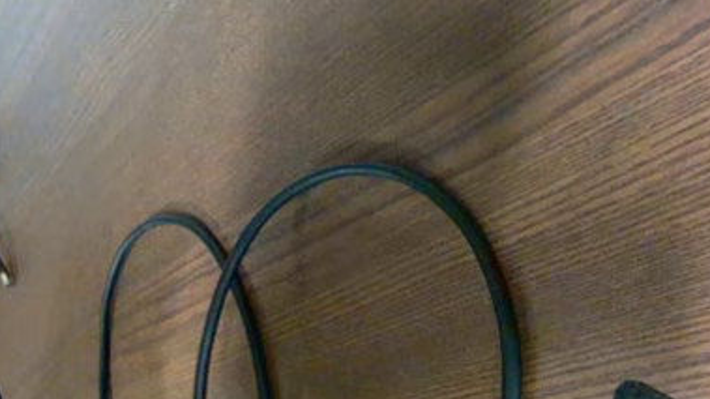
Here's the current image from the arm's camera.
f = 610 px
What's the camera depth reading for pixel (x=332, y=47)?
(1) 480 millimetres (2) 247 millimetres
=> (2)
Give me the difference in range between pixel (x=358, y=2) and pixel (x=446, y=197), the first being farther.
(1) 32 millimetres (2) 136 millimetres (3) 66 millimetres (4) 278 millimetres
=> (1)
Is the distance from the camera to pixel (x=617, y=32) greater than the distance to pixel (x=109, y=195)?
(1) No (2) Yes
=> (1)
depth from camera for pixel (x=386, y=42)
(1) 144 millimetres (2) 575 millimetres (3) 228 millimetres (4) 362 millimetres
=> (3)
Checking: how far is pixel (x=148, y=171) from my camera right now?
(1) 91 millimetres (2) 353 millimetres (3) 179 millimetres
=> (2)
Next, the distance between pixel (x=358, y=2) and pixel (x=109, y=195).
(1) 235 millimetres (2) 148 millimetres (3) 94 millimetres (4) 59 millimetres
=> (1)
